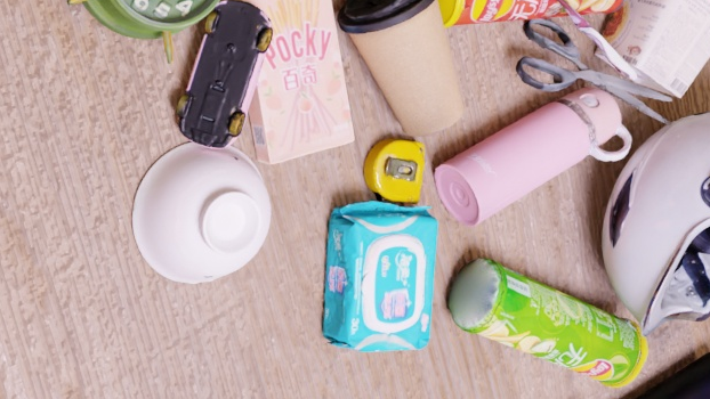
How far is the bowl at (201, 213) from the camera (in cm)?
83.8
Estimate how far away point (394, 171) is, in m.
0.938
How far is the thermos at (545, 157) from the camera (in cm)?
101.1
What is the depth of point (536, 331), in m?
0.990
